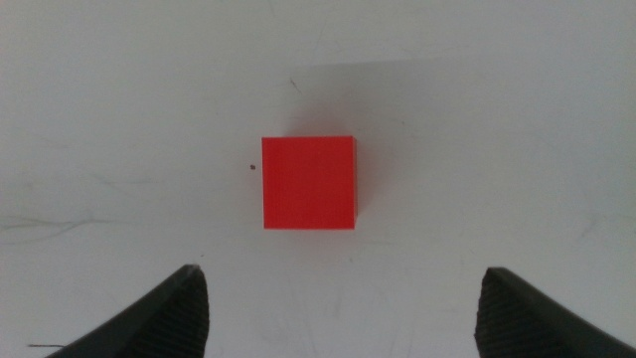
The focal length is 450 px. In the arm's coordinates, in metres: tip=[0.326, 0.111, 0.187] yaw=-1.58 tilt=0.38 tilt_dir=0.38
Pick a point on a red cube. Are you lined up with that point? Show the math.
Red cube: pixel (309, 184)
Spot straight below the gripper: (368, 225)
Error right in the image: about -0.029 m
Error up in the image: about 0.028 m
Image right, in the arm's axes = (cos(yaw), sin(yaw)) = (cos(-1.58), sin(-1.58)) = (-0.009, -1.000)
Image up, in the arm's axes = (-sin(yaw), cos(yaw)) = (1.000, -0.009)
Move = error right * image right + error up * image up = -0.029 * (-0.009, -1.000) + 0.028 * (1.000, -0.009) = (0.028, 0.029) m
Target = tip + move = (0.326, 0.111) + (0.028, 0.029) = (0.354, 0.140) m
Distance to move = sqrt(0.028^2 + 0.029^2) = 0.040 m
Lined up (within 0.02 m)? 0.040 >= 0.02, so no
